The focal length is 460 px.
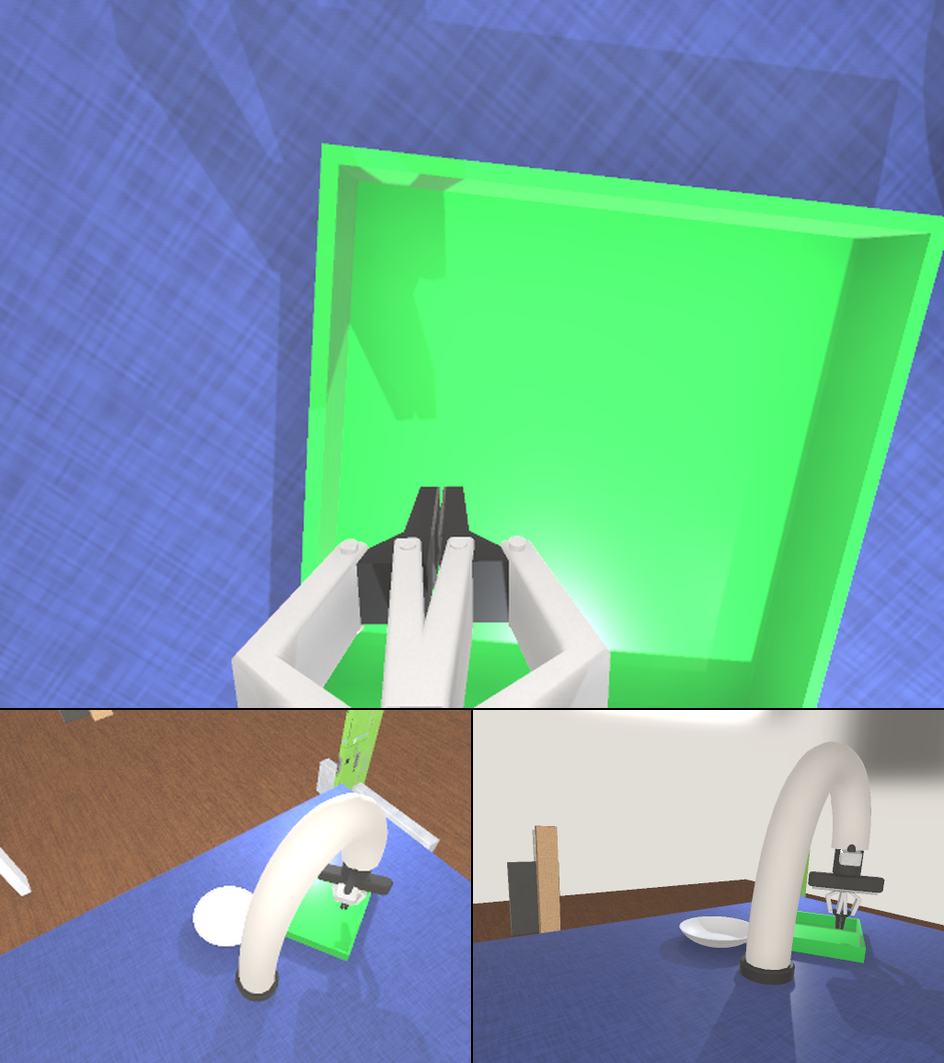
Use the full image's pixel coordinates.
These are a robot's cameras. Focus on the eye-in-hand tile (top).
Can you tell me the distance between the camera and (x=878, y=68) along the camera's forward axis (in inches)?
6.30

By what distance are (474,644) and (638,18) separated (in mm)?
244

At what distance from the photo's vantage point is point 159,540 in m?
0.186

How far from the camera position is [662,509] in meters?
0.184

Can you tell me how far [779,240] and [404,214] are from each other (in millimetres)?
135

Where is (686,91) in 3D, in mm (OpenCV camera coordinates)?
(74, -91, 160)

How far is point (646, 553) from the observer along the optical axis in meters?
0.188

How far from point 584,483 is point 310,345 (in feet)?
0.388

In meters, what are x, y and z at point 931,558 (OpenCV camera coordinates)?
(0.193, 0.086, 0.194)

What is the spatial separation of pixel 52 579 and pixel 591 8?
0.297 meters

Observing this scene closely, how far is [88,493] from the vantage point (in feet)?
0.595

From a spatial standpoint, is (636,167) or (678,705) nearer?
(636,167)

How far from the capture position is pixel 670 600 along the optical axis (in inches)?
7.54

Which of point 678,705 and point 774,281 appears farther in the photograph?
point 678,705

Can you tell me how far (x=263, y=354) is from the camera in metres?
0.173

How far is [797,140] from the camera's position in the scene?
16.4cm
